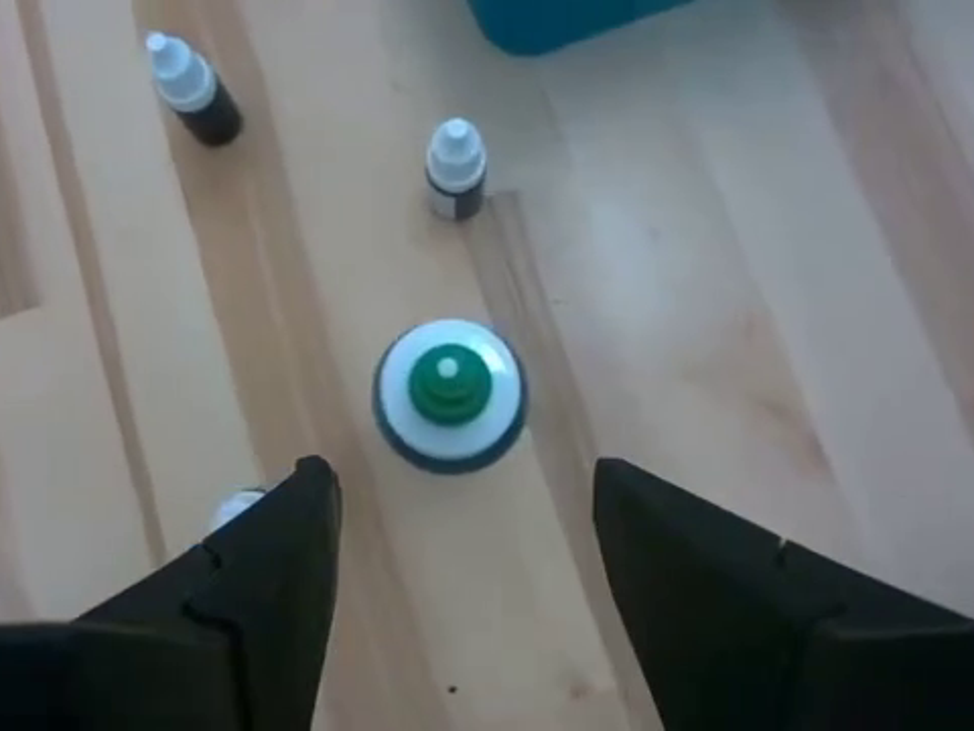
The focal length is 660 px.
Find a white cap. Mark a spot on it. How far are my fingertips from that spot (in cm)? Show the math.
Where the fingertips would meet: at (470, 482), depth ≈ 10.9 cm
White cap: at (181, 70), depth ≈ 20.0 cm
Forward = object depth - fingertip depth = 20.0 - 10.9 = 9.1 cm
Right of the fingertips ≈ -7.9 cm
Down from the fingertips ≈ -11.0 cm
Total distance = sqrt(forward^2 + right^2 + down^2) = sqrt(9.1^2 + (-7.9)^2 + (-11.0)^2) = 16.3 cm
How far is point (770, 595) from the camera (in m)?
0.063
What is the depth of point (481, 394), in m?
0.124
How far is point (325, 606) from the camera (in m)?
0.092
